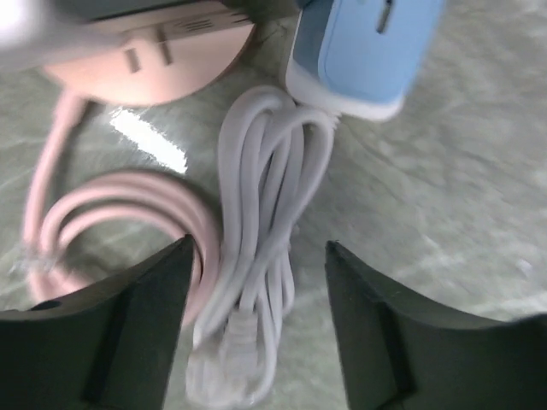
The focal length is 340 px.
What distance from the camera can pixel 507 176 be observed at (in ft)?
0.582

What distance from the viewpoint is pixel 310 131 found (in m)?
0.140

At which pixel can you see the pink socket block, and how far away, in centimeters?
(145, 60), 12.0 centimeters

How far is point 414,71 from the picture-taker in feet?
0.277

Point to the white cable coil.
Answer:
(265, 171)

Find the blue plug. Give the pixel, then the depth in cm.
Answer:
[363,51], 8.1 cm

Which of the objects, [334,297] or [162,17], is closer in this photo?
[162,17]

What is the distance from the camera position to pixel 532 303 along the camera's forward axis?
21.6cm

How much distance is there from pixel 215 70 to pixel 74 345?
9.9 cm

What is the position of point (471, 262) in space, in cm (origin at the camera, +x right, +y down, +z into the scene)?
(12.0, 3.3, 20.0)

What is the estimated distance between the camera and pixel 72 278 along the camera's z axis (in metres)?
0.167

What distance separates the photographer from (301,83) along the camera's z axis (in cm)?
12.2

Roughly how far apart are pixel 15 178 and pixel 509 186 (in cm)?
25.7

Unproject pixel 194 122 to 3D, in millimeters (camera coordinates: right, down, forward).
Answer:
(-37, -40, 157)

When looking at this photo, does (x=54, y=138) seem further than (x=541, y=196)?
No

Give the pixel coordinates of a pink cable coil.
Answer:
[102,213]

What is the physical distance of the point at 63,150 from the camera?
0.159m

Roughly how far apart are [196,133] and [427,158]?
11.7 centimetres

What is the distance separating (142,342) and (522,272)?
22.2cm

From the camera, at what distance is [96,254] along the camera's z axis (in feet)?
0.603

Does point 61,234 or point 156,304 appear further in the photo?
point 61,234
